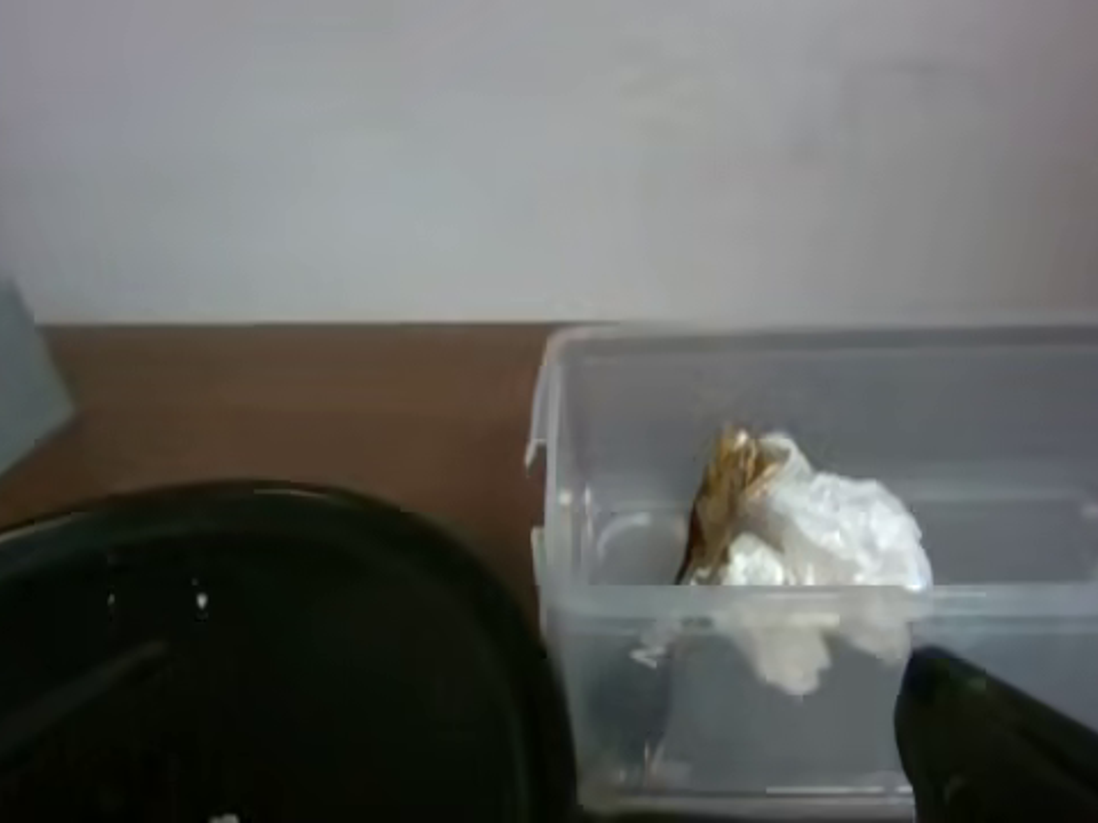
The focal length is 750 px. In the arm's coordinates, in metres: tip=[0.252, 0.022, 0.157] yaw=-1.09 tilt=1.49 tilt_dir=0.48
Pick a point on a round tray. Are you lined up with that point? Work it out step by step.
Round tray: at (158, 664)
Going straight down, the gripper lands: below the image
Error right in the image ≈ -0.044 m
Error up in the image ≈ -0.004 m
Image right, in the arm's axes = (cos(yaw), sin(yaw)) = (cos(-1.09), sin(-1.09)) = (0.462, -0.887)
Image up, in the arm's axes = (-sin(yaw), cos(yaw)) = (0.887, 0.462)
Move = error right × image right + error up × image up = -0.044 × (0.462, -0.887) + (-0.004) × (0.887, 0.462) = (-0.024, 0.037) m
Target = tip + move = (0.252, 0.022) + (-0.024, 0.037) = (0.228, 0.059) m
Distance to move = √((-0.024)² + 0.037²) = 0.044 m
Lined up (within 0.02 m)? 0.044 ≥ 0.02, so no
